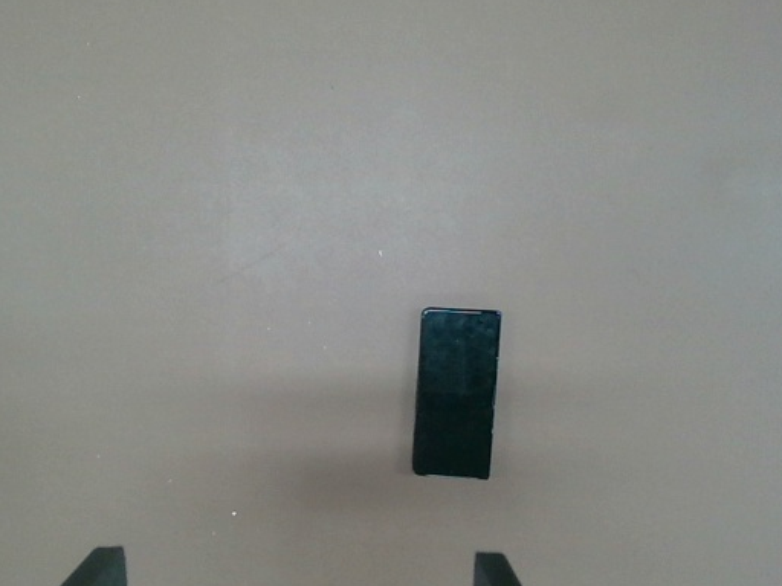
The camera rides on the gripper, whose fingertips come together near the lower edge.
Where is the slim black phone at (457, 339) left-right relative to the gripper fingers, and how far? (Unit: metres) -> 0.12 to the right
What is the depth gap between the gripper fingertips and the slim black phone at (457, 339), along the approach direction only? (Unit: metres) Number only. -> 0.38
